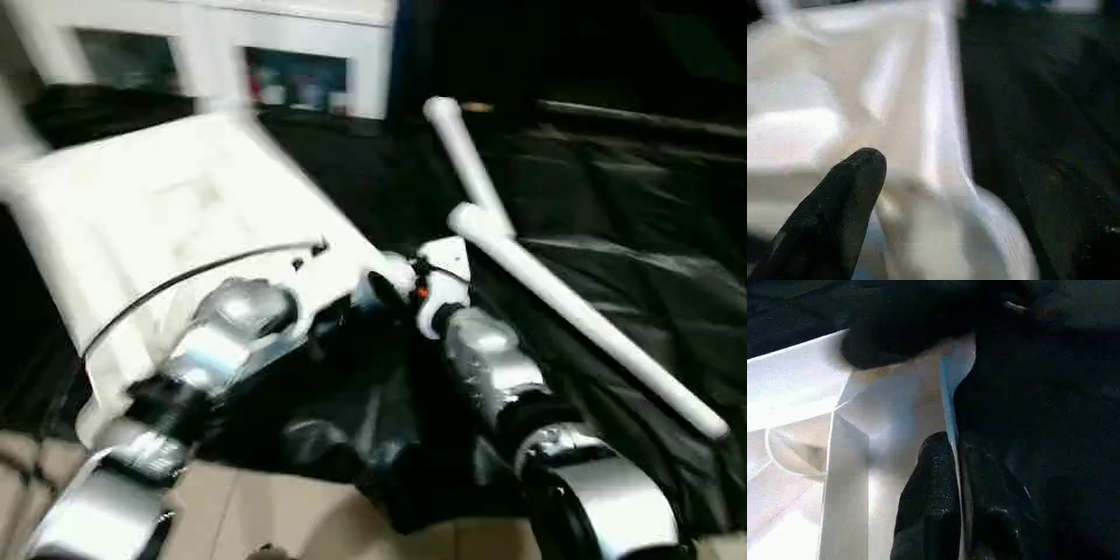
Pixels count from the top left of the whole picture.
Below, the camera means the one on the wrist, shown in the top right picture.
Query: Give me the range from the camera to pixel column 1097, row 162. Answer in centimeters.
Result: 19.0 cm
